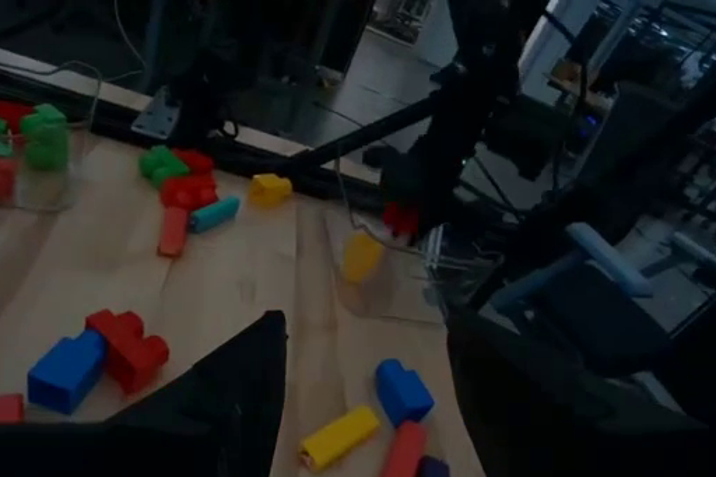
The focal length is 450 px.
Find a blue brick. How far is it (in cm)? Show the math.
Location: (66, 372)
Opposite edges: (46, 352), (90, 389)
Size in the image = √((90 − 46)² + (389 − 352)²) = 57 px
True size ≈ 4.0 cm
Depth = focal length × true size / size in the image = 450 × 4.0 / 57 = 31.6 cm
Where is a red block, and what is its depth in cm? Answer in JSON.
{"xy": [0, 407], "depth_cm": 29.3}
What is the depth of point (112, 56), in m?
2.92
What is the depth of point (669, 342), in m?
1.48
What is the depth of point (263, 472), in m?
0.09
